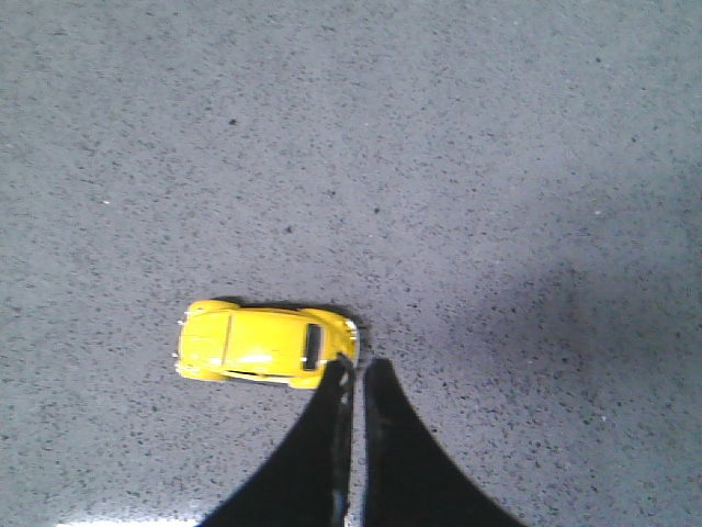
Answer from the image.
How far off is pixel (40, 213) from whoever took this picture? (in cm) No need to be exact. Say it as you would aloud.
Thirty-eight centimetres
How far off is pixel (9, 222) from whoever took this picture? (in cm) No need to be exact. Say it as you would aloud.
Thirty-eight centimetres
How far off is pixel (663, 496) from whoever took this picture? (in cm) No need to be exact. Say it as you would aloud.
Twenty-nine centimetres
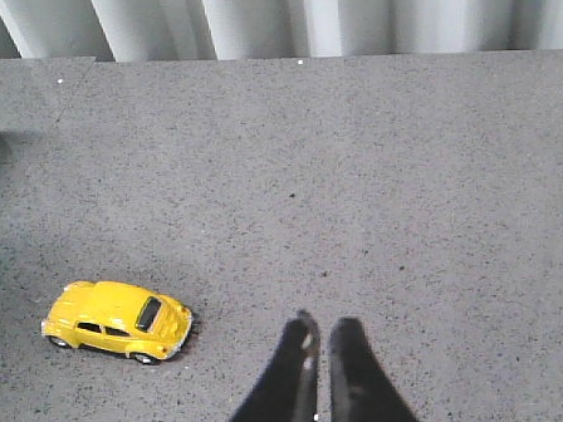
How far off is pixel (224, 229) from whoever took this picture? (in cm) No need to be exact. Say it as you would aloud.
Fifty-three centimetres
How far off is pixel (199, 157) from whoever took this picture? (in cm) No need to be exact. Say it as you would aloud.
Fifty-nine centimetres
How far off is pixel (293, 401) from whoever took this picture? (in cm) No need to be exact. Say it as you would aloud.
Eight centimetres
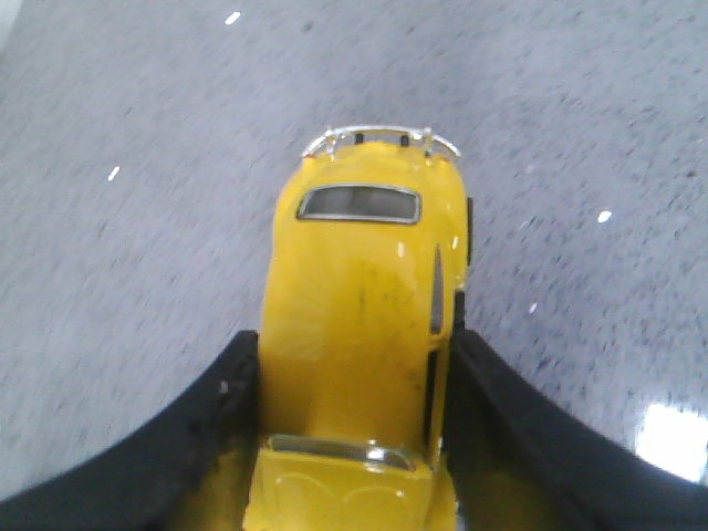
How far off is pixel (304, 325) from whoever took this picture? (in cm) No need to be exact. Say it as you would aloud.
Ten centimetres
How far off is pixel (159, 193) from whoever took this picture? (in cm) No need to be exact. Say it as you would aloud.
Thirty centimetres
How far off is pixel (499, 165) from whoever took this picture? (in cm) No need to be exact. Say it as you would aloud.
Twenty-five centimetres
